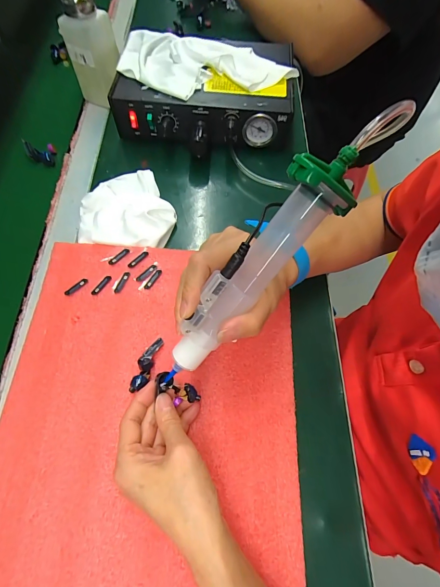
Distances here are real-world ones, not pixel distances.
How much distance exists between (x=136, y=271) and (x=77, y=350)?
103 millimetres

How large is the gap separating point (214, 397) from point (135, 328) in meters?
0.11

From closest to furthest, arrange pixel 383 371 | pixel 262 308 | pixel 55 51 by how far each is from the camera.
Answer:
pixel 262 308 < pixel 383 371 < pixel 55 51

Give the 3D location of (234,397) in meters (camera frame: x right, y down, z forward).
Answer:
(0.013, 0.099, 0.287)

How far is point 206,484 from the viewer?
0.661 ft

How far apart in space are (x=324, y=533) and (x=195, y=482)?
0.446 ft

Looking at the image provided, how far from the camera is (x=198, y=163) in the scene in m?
0.42

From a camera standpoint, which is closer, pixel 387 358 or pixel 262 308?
pixel 262 308

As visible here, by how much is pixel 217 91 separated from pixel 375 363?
37.3cm

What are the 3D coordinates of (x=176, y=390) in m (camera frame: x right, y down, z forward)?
(-0.037, 0.082, 0.256)

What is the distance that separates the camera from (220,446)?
26.8 cm

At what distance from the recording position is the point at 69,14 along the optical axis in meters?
0.38

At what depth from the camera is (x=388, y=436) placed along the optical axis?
0.896 feet

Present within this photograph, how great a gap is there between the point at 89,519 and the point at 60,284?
0.22m

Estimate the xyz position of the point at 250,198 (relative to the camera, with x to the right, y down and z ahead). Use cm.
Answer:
(4.0, -12.6, 41.9)

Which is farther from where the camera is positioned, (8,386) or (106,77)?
(106,77)

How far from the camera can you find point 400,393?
0.851 feet

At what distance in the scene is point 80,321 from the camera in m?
0.31

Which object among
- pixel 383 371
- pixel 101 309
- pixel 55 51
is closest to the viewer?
pixel 383 371

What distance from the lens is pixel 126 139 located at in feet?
1.46

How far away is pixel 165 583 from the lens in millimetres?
223

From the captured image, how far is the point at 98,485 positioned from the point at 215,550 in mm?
118
